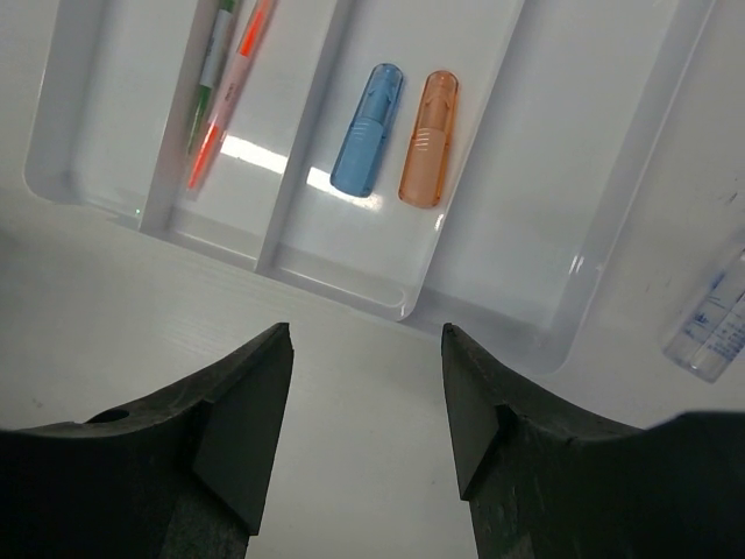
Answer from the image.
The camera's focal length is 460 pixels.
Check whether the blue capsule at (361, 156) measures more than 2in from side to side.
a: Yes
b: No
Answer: b
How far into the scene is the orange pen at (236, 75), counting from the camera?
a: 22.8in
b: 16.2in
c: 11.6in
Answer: c
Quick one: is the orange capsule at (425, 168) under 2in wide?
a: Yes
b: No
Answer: a
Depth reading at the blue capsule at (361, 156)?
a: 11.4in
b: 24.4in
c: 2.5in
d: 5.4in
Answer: a
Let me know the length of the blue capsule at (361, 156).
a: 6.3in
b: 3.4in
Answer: b
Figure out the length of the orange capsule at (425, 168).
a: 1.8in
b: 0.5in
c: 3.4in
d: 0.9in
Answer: c
